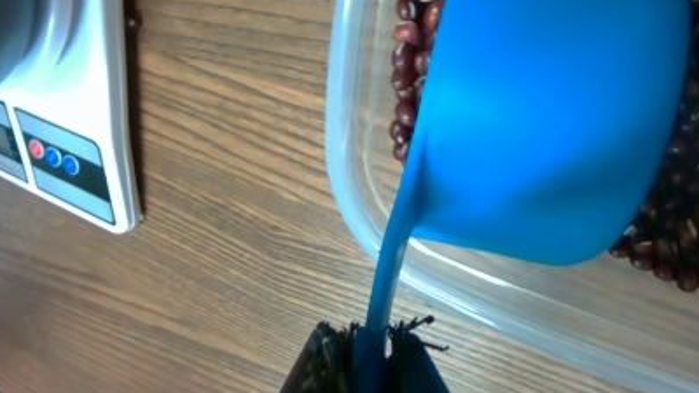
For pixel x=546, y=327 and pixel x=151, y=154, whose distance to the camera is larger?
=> pixel x=151, y=154
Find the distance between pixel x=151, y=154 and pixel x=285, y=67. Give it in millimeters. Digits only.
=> 107
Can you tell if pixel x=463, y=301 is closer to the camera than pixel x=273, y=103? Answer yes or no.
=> Yes.
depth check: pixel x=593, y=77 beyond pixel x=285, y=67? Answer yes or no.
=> No.
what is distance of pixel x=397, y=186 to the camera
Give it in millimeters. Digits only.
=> 168
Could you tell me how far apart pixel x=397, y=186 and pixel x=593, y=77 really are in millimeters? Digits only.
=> 72
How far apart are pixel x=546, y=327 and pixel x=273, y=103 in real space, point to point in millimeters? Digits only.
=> 157
